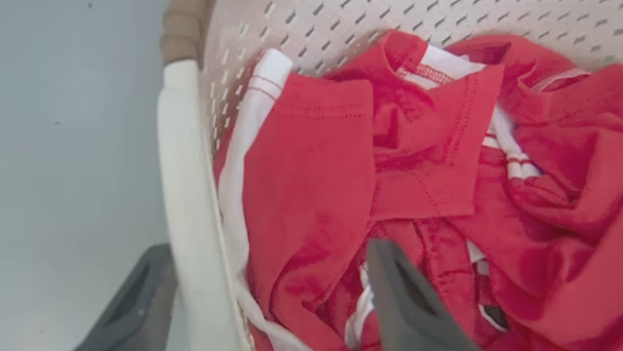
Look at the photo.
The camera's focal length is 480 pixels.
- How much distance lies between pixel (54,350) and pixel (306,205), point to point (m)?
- 0.143 m
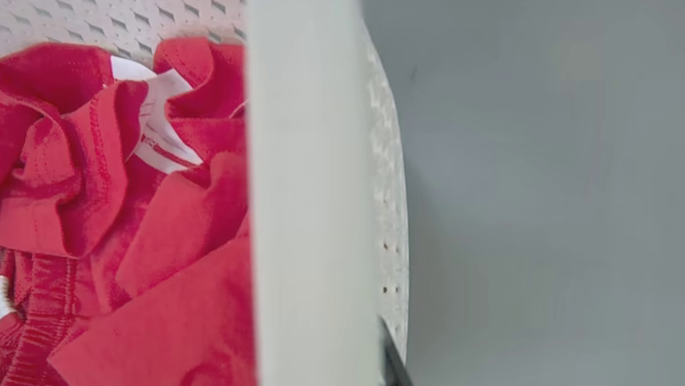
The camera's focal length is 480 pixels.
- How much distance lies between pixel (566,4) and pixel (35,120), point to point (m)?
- 0.228 m
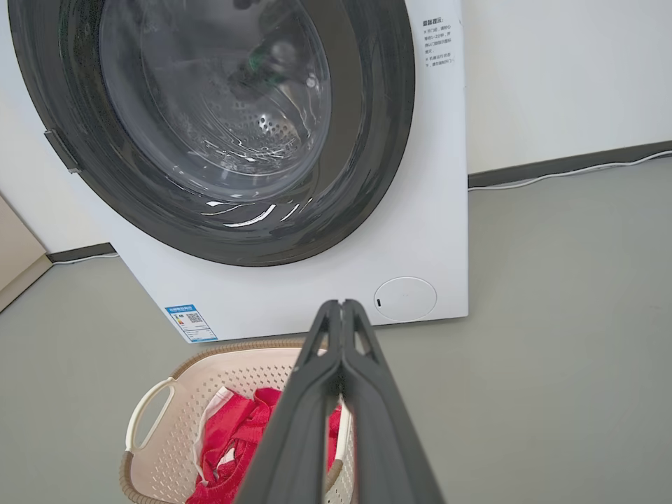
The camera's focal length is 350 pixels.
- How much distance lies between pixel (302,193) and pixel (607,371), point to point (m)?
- 0.506 m
